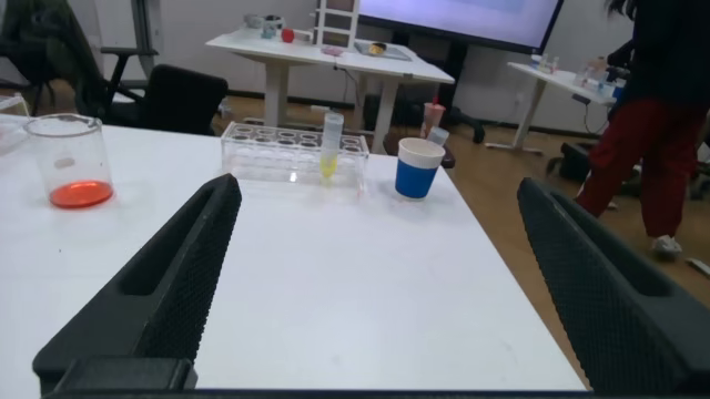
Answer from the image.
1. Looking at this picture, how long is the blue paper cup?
100 millimeters.
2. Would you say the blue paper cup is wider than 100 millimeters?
No
